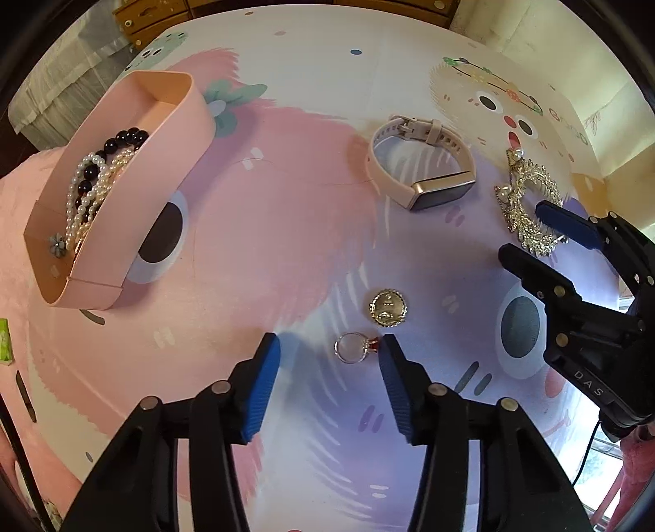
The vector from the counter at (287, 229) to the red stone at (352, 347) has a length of 2.8 inches.
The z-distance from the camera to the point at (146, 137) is 5.4 inches.
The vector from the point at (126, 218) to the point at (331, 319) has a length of 5.3 inches.
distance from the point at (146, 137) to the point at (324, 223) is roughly 6.3 inches
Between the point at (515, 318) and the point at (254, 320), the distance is 6.3 inches.
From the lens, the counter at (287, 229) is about 5.3 inches away.
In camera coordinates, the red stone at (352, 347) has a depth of 5.0 inches.
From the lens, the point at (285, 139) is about 5.7 inches away.
